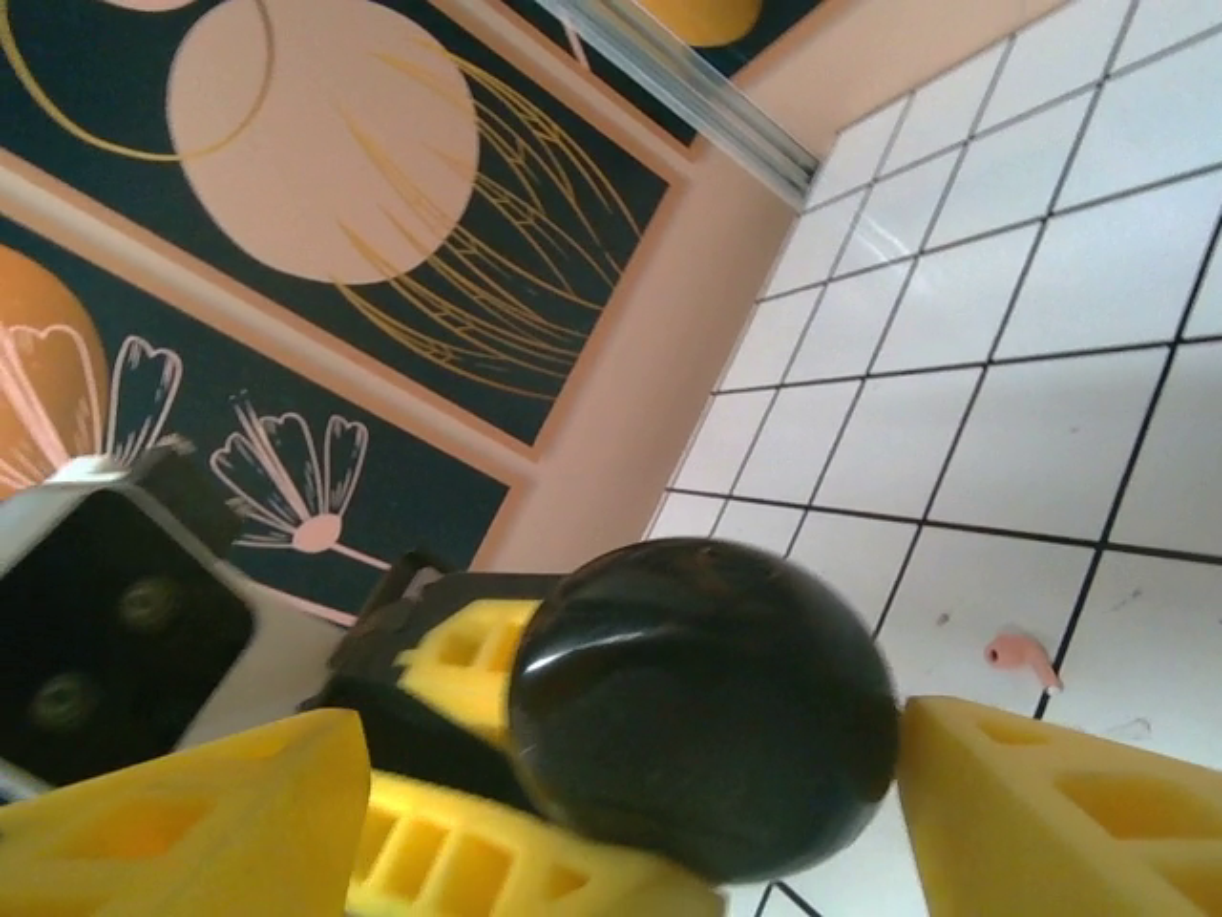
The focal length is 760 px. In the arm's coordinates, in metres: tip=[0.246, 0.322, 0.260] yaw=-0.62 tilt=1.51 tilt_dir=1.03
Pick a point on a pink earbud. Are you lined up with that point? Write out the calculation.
Pink earbud: at (1012, 650)
Where the gripper would land if lowered vertically: (627, 745)
Error right in the picture ≈ -0.032 m (measured in the arm's xy plane; from this camera angle, the point appears right of the landing spot)
Error up in the picture ≈ 0.174 m
Picture right, in the arm's axes = (cos(yaw), sin(yaw)) = (cos(-0.62), sin(-0.62)) = (0.814, -0.581)
Picture up, in the arm's axes = (-sin(yaw), cos(yaw)) = (0.581, 0.814)
Move = error right · picture right + error up · picture up = -0.032 · (0.814, -0.581) + 0.174 · (0.581, 0.814) = (0.075, 0.160) m
Goal = tip + move = (0.246, 0.322) + (0.075, 0.160) = (0.321, 0.482) m
Distance to move = √(0.075² + 0.160²) = 0.177 m
Lined up (within 0.02 m)? 0.177 ≥ 0.02, so no
